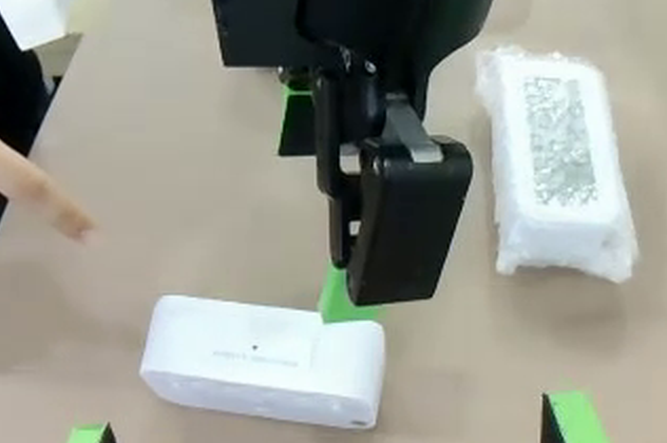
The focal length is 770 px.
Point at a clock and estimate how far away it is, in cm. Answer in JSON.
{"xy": [267, 361], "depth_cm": 40.8}
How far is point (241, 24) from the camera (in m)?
0.211
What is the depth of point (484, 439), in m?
0.446
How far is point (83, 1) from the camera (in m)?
1.757
